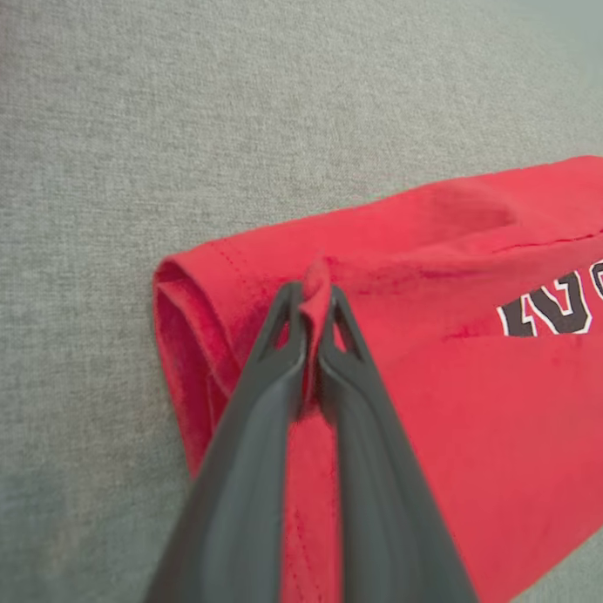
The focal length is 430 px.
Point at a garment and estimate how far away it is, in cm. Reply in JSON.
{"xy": [565, 353], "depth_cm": 19.9}
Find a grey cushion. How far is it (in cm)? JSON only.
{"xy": [190, 109], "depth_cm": 14.6}
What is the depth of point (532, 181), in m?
0.224
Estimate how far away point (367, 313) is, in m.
0.138
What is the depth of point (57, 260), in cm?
11.1
